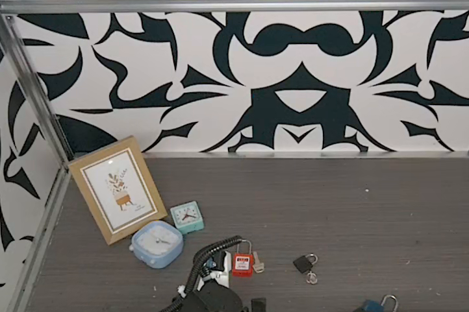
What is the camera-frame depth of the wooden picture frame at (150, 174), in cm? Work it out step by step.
True span ≈ 19.0 cm
Opposite edges: (132, 134), (167, 215)
Span in the image = √((167 - 132)² + (215 - 134)²) = 88 px
Focal length ≈ 490 px
Distance = focal length × true span / span in the image = 490 × 19.0 / 88 = 105.8 cm
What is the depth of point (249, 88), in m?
1.148
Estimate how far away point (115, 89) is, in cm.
113.5
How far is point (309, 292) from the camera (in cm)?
99.5
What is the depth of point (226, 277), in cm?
69.8
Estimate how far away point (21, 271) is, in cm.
108.7
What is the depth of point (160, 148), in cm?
127.5
